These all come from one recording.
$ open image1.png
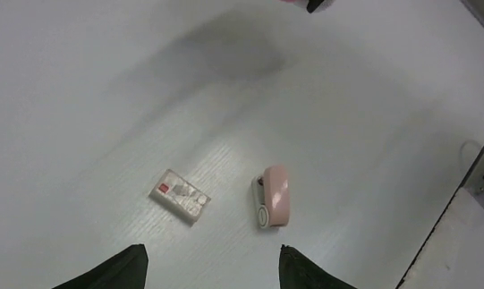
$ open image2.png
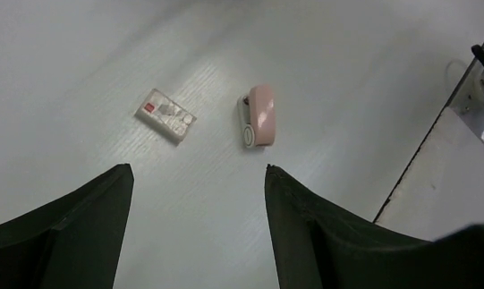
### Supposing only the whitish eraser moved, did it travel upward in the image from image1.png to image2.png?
yes

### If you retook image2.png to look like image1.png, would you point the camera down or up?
up

